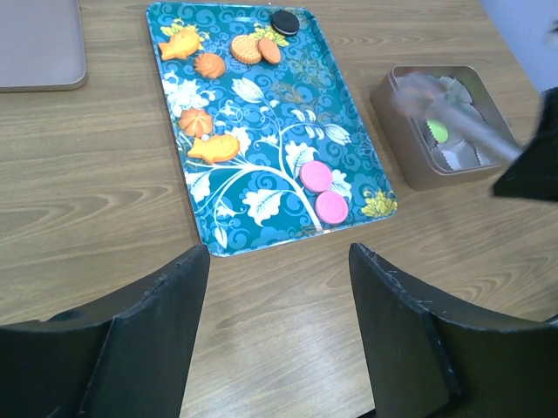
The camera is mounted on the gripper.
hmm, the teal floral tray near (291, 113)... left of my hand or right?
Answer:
right
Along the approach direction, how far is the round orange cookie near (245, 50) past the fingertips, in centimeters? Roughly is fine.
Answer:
40
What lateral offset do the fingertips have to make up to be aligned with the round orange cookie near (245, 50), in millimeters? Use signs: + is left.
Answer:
+48
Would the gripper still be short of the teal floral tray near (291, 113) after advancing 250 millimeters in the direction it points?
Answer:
Yes
